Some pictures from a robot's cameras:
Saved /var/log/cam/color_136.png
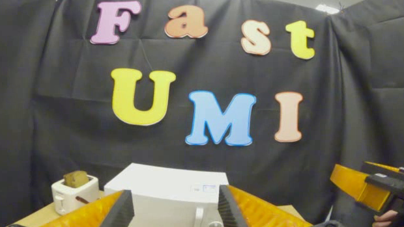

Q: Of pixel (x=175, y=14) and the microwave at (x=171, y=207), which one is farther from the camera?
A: Pixel (x=175, y=14) is more distant.
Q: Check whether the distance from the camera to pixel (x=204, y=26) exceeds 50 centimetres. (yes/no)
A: Yes
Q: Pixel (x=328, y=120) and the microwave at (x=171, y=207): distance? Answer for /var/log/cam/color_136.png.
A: approx 109 centimetres
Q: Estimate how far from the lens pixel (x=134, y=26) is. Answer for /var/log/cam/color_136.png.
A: The depth is 113 centimetres.
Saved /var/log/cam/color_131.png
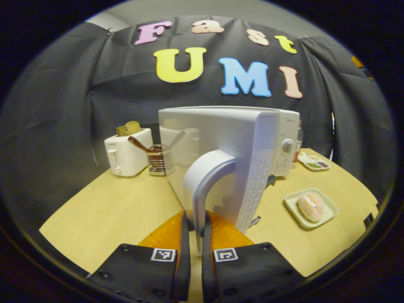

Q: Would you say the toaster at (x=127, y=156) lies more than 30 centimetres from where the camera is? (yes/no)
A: Yes
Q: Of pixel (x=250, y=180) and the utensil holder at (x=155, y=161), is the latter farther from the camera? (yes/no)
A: Yes
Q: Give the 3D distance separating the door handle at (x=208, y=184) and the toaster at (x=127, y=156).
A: That's roughly 45 centimetres.
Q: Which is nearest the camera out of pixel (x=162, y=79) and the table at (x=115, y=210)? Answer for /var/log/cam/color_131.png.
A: Should be the table at (x=115, y=210).
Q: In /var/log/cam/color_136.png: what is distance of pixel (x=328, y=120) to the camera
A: It's roughly 116 centimetres from the lens.
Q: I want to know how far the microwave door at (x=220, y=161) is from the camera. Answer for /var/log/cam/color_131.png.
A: That's 10 centimetres.
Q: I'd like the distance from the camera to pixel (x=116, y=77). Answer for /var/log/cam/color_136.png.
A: Around 107 centimetres.
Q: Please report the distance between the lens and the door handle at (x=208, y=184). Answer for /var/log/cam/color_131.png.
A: Somewhere near 9 centimetres.
